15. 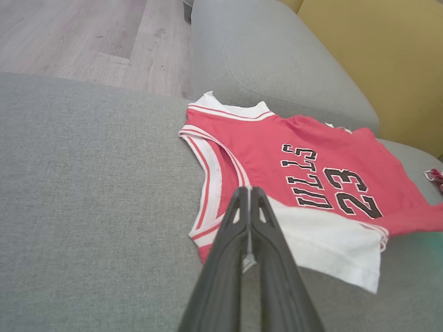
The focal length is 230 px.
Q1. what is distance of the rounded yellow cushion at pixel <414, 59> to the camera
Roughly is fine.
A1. 26 inches.

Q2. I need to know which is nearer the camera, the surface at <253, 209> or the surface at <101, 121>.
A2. The surface at <253, 209>.

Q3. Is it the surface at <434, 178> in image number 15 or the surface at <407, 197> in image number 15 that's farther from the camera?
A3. The surface at <434, 178> in image number 15.

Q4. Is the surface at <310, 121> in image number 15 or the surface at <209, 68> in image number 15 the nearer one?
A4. The surface at <310, 121> in image number 15.

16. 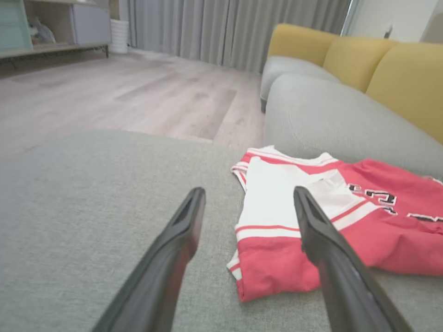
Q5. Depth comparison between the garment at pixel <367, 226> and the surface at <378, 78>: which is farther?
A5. The surface at <378, 78>.

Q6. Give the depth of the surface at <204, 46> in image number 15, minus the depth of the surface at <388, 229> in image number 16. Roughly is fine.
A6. 24 inches.

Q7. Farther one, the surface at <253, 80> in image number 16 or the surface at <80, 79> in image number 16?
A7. The surface at <253, 80> in image number 16.

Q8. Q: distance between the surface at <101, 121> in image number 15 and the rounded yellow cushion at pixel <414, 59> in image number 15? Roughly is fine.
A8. 35 inches.

